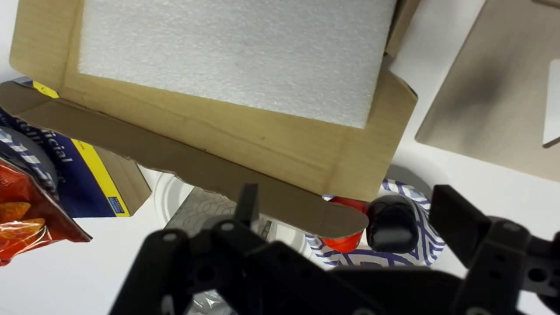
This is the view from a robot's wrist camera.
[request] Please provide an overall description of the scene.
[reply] An open cardboard box containing a white foam sheet occupies the upper part of a view over a white surface. Around it are a shiny red package, a dark blue and yellow box, a white round container, and a patterned bowl holding red and black items. Dark gripper parts extend across the bottom of the image.
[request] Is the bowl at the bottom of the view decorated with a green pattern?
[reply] No, its pattern is blue and white.
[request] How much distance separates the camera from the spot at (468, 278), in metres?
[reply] Seen from the camera, the spot at (468, 278) lies at a depth of 0.082 m.
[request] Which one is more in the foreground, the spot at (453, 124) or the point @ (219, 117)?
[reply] Of the spot at (453, 124) and the point @ (219, 117), the camera is closer to the point @ (219, 117).
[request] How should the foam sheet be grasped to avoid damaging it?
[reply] Gently, by its edges, without squeezing hard.
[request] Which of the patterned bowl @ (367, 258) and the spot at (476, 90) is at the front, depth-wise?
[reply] The nearer to the camera, of the patterned bowl @ (367, 258) and the spot at (476, 90), is the spot at (476, 90).
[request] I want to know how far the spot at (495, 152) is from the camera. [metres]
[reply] The depth of the spot at (495, 152) is 0.311 m.
